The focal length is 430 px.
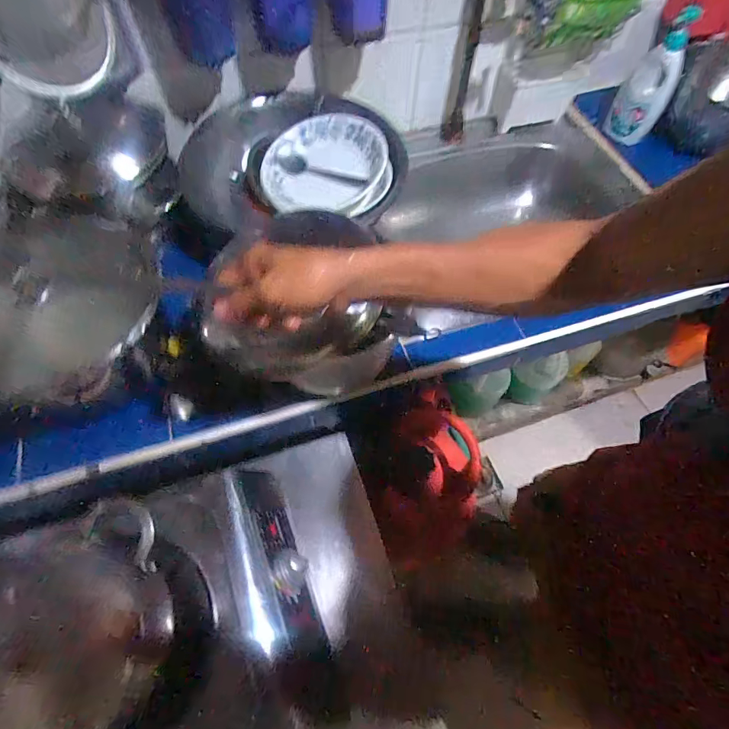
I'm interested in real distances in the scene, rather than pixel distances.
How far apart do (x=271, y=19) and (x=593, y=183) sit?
2.655ft

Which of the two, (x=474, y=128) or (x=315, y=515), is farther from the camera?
(x=474, y=128)

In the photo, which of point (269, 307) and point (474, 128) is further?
point (474, 128)

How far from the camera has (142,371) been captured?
66.1 centimetres

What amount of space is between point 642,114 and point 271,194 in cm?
78.6

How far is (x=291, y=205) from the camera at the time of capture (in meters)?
0.717

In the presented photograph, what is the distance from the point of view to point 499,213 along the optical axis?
3.515 ft

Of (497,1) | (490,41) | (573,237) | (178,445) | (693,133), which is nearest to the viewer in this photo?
(573,237)

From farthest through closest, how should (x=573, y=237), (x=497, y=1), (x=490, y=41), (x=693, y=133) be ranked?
(x=693, y=133)
(x=490, y=41)
(x=497, y=1)
(x=573, y=237)

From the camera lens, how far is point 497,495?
1280mm

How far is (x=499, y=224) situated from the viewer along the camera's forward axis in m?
1.097

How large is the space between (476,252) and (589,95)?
93.6 cm

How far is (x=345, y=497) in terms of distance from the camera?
76.3cm

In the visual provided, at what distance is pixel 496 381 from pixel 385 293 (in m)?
0.921

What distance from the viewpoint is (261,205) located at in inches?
28.49

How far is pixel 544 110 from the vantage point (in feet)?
3.228

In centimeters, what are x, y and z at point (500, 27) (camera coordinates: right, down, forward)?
(25.4, -62.8, 79.9)

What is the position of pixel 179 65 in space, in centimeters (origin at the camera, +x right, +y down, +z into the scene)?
(-32.6, -52.8, 75.5)

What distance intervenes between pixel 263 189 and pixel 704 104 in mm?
926

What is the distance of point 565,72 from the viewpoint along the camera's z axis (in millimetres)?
929

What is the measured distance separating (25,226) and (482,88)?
2.943 feet

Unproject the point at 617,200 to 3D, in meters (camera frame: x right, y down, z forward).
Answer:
(0.639, -0.416, 1.083)

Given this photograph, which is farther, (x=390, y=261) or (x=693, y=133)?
(x=693, y=133)
